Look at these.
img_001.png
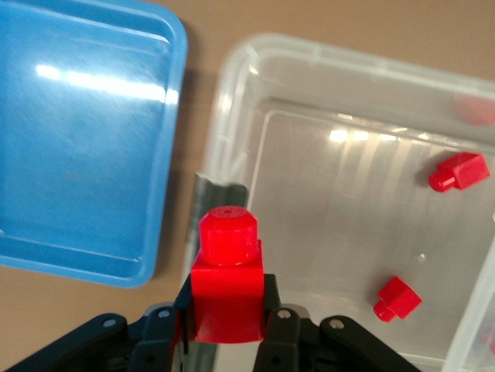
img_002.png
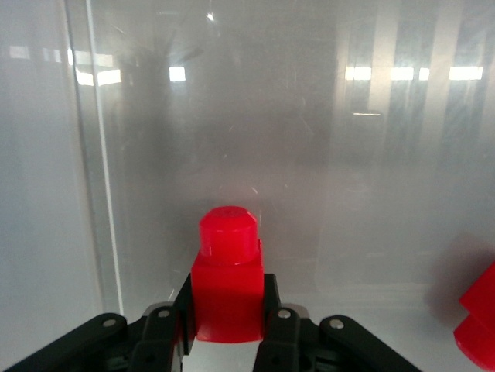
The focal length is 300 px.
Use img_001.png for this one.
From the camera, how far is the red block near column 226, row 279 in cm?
12.9 cm.
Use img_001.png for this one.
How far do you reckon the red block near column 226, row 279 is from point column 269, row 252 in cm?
28.0 cm.
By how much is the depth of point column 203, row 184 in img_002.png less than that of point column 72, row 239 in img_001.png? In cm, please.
23.4 cm.
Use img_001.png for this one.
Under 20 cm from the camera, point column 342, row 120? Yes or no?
No.
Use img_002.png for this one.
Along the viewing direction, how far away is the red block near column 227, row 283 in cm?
12.7 cm.
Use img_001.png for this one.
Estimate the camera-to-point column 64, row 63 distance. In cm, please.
34.4 cm.
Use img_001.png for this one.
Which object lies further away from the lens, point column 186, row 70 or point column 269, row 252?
Point column 269, row 252.
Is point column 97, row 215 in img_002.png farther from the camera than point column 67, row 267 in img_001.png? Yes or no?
No.
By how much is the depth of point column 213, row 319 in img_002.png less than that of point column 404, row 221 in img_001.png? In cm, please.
26.4 cm.
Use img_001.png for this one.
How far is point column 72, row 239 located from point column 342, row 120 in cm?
37.8 cm.
